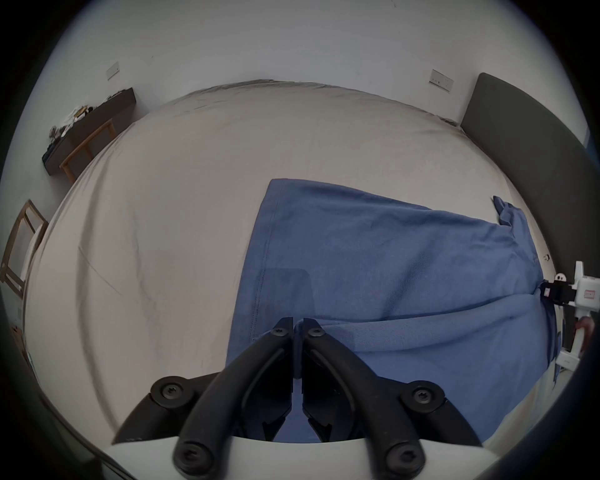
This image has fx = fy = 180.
### Can you tell how far the spot at (231, 207) is from the camera?
Along the camera's viewing axis, the spot at (231, 207) is 0.191 meters out.

### Give me the range from the camera to the spot at (349, 159).
The camera depth at the spot at (349, 159) is 0.262 meters.

### So how far is the spot at (360, 305) from the spot at (308, 226)?
The segment joining the spot at (360, 305) and the spot at (308, 226) has a length of 0.096 meters.

### how about the spot at (242, 279), is it farther than 0.1 meters from the camera
Yep

